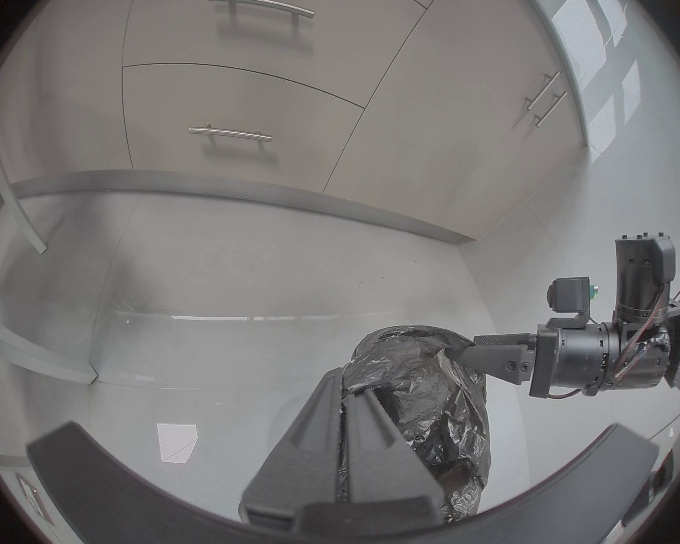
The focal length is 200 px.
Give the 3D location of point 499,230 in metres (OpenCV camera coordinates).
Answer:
(0.720, -0.188, 0.733)

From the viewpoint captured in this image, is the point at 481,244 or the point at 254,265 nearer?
the point at 254,265

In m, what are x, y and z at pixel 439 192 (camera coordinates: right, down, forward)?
(0.304, -0.242, 0.540)

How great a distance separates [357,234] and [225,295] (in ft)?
1.397

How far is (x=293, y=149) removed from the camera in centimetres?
36.1

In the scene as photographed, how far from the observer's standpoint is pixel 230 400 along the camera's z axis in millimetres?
270

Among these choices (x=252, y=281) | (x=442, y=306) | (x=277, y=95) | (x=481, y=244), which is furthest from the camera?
(x=481, y=244)

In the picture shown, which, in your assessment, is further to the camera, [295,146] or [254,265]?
[254,265]

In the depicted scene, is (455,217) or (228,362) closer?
(228,362)

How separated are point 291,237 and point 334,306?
210 millimetres

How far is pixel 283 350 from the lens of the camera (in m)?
0.358

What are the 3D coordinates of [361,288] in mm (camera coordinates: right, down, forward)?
(56, 43, 521)

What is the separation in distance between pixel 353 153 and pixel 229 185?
32.0 cm

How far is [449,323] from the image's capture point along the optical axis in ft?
2.007

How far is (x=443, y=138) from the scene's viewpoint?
0.380 m

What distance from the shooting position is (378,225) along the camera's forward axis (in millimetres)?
711

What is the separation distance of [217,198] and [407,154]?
1.639 ft

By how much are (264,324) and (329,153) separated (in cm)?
37.8

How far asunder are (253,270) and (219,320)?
13.2 cm

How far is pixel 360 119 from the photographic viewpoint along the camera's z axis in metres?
0.327

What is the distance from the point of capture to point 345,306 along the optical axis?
470 millimetres

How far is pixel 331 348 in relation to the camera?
402 mm

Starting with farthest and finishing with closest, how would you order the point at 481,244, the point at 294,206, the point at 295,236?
the point at 481,244, the point at 294,206, the point at 295,236
